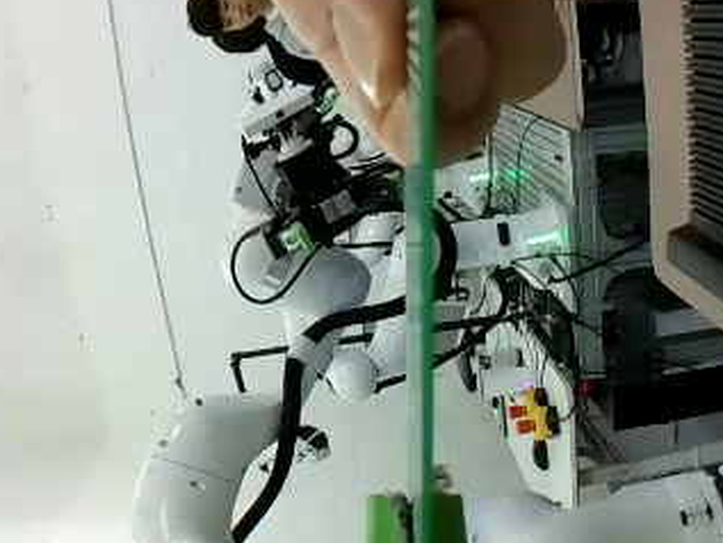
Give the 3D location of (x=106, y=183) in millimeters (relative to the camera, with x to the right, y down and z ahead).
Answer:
(-1574, -549, 4885)

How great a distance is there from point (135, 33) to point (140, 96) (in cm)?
38.9

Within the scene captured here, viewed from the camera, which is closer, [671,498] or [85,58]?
[671,498]

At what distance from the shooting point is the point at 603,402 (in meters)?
2.40

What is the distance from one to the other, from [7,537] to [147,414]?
1358 mm

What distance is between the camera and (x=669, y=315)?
2.07 metres

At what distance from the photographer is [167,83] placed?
187.28 inches

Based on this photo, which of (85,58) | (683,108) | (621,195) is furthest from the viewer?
(85,58)

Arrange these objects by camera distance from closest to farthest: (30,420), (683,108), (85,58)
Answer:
(683,108)
(85,58)
(30,420)

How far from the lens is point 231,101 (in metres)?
4.83

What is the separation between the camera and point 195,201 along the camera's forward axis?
4.98 m

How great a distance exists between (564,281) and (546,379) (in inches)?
14.83

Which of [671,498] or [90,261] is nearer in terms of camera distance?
[671,498]

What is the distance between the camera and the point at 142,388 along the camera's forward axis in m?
5.28

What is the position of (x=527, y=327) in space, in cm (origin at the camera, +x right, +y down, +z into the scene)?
(46.7, 15.5, 227.0)

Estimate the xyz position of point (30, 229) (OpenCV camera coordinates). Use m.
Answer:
(-2.090, -0.280, 4.909)

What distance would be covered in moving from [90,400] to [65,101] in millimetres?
1966

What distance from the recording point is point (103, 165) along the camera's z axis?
4.86 meters

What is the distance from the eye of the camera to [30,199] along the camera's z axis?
4857 millimetres

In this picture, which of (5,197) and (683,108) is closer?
(683,108)

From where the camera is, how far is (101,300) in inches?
200.09

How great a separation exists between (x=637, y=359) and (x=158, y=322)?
12.413 feet

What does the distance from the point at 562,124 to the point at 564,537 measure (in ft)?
3.99
